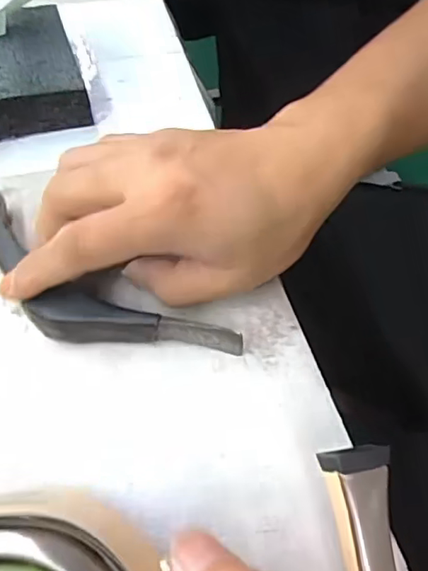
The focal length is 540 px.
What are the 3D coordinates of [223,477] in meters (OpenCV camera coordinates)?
(0.005, 0.084, 0.253)

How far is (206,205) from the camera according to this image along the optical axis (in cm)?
23.9

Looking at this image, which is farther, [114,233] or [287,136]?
[287,136]

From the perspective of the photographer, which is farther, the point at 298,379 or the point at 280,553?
the point at 298,379

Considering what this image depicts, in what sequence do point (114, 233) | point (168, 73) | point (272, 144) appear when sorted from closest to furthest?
point (114, 233), point (272, 144), point (168, 73)

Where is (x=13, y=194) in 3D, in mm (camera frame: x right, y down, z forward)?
(-120, -55, 329)

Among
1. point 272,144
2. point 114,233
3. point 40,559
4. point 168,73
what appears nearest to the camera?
point 40,559

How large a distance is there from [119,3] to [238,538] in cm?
38.9

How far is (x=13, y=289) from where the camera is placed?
0.261 metres

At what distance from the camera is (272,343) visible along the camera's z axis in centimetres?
27.9

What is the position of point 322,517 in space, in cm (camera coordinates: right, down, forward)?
(4.7, 9.8, 24.2)

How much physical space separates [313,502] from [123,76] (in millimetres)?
298

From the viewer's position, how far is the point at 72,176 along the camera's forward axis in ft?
0.854

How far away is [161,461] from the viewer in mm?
258

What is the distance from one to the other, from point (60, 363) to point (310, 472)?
0.429 ft

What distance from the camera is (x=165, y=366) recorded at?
0.278m

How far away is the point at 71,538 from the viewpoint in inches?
6.64

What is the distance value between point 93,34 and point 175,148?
0.208 metres

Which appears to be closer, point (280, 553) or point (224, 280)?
point (280, 553)

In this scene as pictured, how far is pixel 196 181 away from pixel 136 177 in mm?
27

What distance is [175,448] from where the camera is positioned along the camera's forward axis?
26.1cm

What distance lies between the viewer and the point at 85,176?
0.257 meters

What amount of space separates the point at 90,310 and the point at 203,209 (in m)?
0.076
